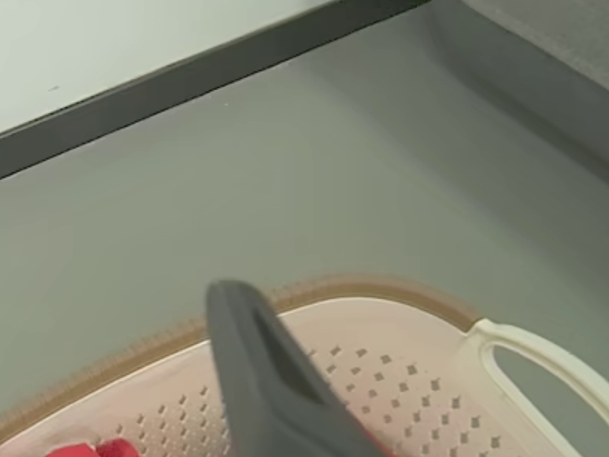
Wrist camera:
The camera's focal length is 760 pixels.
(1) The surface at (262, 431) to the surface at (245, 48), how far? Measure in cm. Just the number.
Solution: 62.0
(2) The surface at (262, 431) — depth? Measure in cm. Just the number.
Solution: 8.6
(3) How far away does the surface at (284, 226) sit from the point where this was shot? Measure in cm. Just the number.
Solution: 59.1
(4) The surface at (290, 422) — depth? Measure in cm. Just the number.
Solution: 8.3
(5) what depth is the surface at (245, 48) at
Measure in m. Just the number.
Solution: 0.677
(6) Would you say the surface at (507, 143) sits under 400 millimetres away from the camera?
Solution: No.
